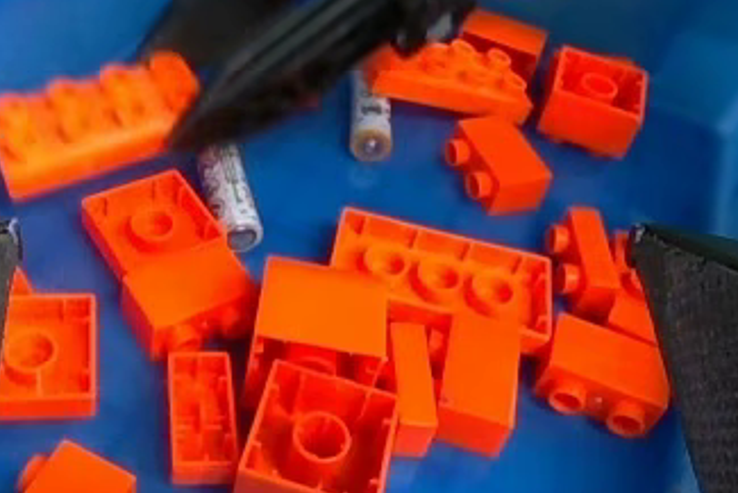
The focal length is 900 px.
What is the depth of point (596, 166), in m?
0.30
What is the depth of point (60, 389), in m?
0.21
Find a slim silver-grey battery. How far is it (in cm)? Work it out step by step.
Position in the image: (223, 166)
Endpoints: (213, 146), (245, 248)
Apparent size = √((245 - 213)² + (248 - 146)²) = 107 px
Actual size ≈ 3.2 cm
Distance = focal length · actual size / apparent size = 900 · 3.2 / 107 = 26.9 cm
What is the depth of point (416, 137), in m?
0.30
